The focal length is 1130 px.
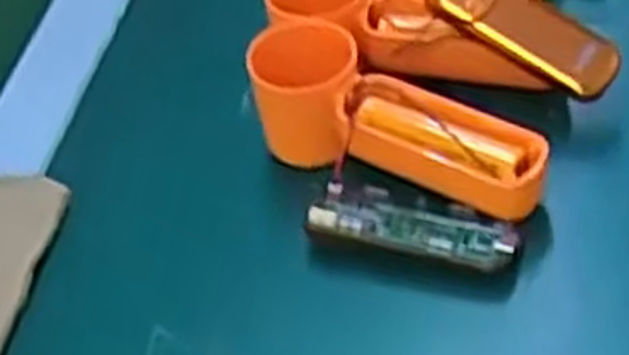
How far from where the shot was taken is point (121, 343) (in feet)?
1.376

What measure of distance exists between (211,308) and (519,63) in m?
0.159

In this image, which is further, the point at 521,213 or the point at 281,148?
the point at 281,148

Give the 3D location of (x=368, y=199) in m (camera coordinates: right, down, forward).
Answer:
(0.021, 0.009, 0.438)

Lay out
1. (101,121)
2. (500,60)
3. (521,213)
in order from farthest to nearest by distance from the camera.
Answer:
(101,121), (500,60), (521,213)

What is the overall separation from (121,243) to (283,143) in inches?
3.04

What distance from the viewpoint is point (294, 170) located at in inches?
18.65

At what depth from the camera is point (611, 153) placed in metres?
0.475

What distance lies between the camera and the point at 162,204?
18.84 inches

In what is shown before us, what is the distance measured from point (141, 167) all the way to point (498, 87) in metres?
0.156

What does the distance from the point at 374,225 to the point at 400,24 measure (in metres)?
0.103

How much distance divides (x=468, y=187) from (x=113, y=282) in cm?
14.3

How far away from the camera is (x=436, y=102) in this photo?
0.443 meters

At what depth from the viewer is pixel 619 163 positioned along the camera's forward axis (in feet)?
1.539

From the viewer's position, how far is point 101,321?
16.91 inches

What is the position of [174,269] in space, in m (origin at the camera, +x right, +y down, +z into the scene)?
(-0.055, 0.036, 0.446)

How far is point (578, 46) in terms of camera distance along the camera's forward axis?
45.5cm

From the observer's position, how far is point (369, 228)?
0.425 m

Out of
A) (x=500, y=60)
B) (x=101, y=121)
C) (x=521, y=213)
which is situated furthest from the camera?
(x=101, y=121)

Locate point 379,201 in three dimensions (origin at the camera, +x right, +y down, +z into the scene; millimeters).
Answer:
(25, 9, 437)

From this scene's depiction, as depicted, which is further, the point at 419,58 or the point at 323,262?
the point at 419,58
